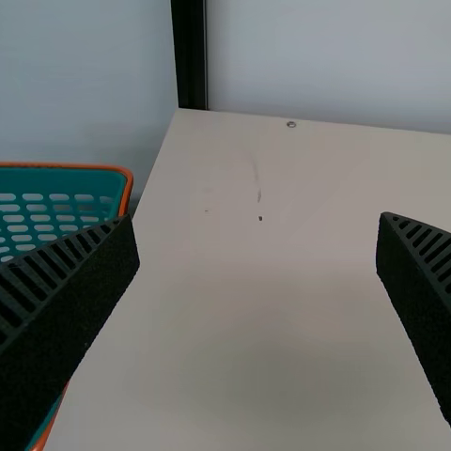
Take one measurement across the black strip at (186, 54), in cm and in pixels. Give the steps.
Physical size ~ 4.1 cm
Edge pixels: (174, 55), (205, 54)
Apparent size = sqrt((205 - 174)**2 + (55 - 54)**2) = 31 px
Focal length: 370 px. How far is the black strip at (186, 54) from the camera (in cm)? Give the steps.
Depth = focal length * physical size / apparent size = 370 * 4.1 / 31 = 48.9 cm
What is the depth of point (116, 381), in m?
0.254
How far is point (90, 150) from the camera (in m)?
0.636
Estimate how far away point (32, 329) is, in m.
0.078
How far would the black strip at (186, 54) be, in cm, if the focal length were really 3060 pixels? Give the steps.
Depth = focal length * physical size / apparent size = 3060 * 4.1 / 31 = 404.7 cm
